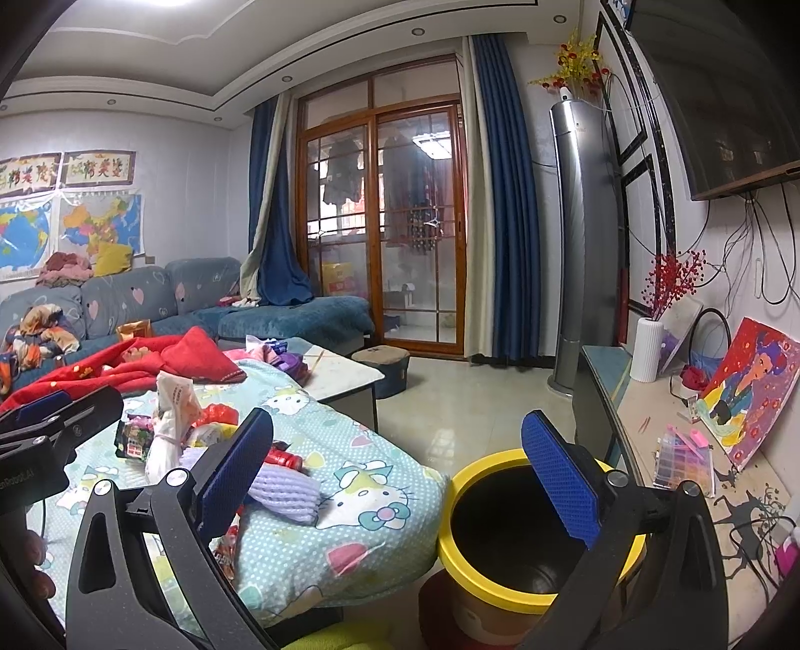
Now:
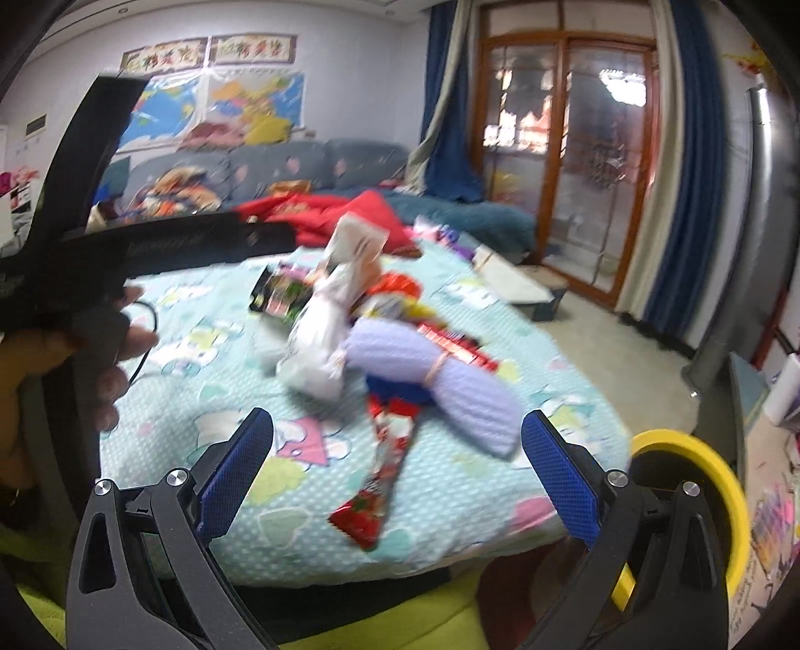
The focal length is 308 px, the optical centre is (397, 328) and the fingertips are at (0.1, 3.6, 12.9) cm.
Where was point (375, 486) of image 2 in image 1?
[222, 560]
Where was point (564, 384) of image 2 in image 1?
[365, 456]
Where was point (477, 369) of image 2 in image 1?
[278, 466]
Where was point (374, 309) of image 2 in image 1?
[197, 439]
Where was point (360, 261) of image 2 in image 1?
[179, 406]
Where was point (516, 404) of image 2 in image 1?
[307, 485]
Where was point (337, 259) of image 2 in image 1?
[163, 408]
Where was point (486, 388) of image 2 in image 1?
[281, 479]
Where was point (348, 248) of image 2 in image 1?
[168, 398]
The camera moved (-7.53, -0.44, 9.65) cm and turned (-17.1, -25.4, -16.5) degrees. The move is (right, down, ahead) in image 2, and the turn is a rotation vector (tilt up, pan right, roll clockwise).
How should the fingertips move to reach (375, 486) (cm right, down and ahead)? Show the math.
In image 1: (222, 560)
Lens distortion: too large to triangulate
Depth ≈ 16.8 cm
Right of the camera ≈ -1.4 cm
Down from the camera ≈ 9.5 cm
Offset = (right, down, depth) - fingertips = (-1.4, 9.5, 16.8) - (0.1, 3.6, 12.9) = (-1.5, 5.9, 3.9) cm
Between the fingers? no
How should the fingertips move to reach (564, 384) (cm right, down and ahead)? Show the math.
In image 1: (365, 456)
Lens distortion: too large to triangulate
Depth ≈ 27.8 cm
Right of the camera ≈ 17.1 cm
Down from the camera ≈ 5.8 cm
Offset = (right, down, depth) - fingertips = (17.1, 5.8, 27.8) - (0.1, 3.6, 12.9) = (17.0, 2.2, 14.9) cm
Between the fingers? no
